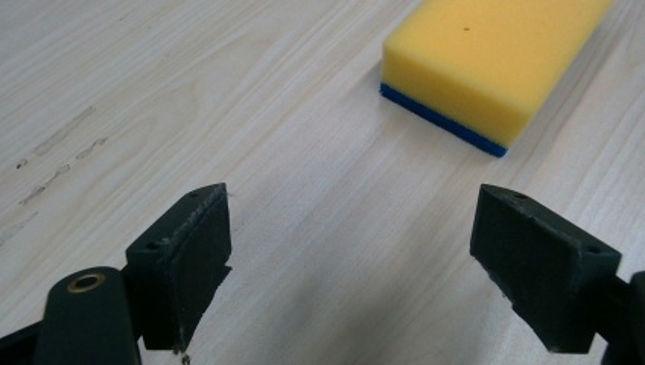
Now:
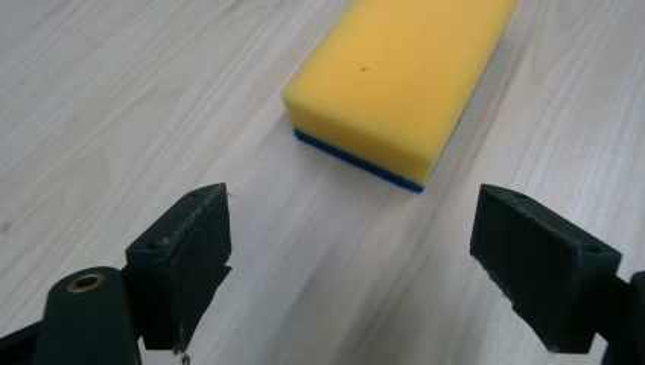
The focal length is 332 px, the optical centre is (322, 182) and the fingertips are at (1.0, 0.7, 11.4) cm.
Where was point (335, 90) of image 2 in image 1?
[437, 44]
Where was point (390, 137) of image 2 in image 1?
[489, 92]
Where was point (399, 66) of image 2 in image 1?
[502, 30]
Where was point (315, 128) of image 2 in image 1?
[408, 81]
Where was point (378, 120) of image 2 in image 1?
[478, 75]
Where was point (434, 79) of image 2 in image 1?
[537, 45]
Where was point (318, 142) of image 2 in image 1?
[405, 98]
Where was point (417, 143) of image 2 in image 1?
[517, 100]
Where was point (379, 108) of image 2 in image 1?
[480, 65]
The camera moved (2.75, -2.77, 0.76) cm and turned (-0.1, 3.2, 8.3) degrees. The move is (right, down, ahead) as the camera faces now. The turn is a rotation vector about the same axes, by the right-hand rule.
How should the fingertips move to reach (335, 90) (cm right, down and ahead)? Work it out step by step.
Same point in image 1: (437, 44)
Lens distortion: small
Corrected for the turn = (437, 44) rotated by (0.1, -3.2, -8.3) degrees = (396, 32)
Disparity in x = 396 - 335 = 61 px
Pixels from centre = 396 - 322 = 74 px
Depth = (focal length × move right - pixels from centre × move ahead) / disparity = (332 × 2.75 - 74 × 0.76) / 61 = (913 - 56.24) / 61 = 856.76 / 61 = 14.0 cm
Right of the camera = (x - centre x) × depth / focal length = (335 - 322) × 14.0 / 332 = 0.5 cm
Down from the camera = (y - centre y) × depth / focal length = (90 - 182) × 14.0 / 332 = -3.9 cm
Offset = (right, down, depth) - fingertips = (0.5, -3.9, 14.0) - (1.0, 0.7, 11.4) = (-0.5, -4.6, 2.6) cm
Between the fingers? no
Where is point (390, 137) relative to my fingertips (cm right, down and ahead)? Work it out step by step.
Same point in image 1: (489, 92)
Lens distortion: small
Corrected for the turn = (489, 92) rotated by (0.1, -3.2, -8.3) degrees = (452, 72)
Disparity in y = 72 - 137 = -65 px
Pixels from centre = 72 - 182 = -110 px
Depth = (focal length × move down - pixels from centre × move ahead) / disparity = (332 × (-2.77) - (-110) × 0.76) / (-65) = (-919.64 - (-83.6)) / (-65) = -836.04 / (-65) = 12.9 cm
Right of the camera = (x - centre x) × depth / focal length = (390 - 322) × 12.9 / 332 = 2.6 cm
Down from the camera = (y - centre y) × depth / focal length = (137 - 182) × 12.9 / 332 = -1.7 cm
Offset = (right, down, depth) - fingertips = (2.6, -1.7, 12.9) - (1.0, 0.7, 11.4) = (1.6, -2.4, 1.5) cm
Between the fingers? no
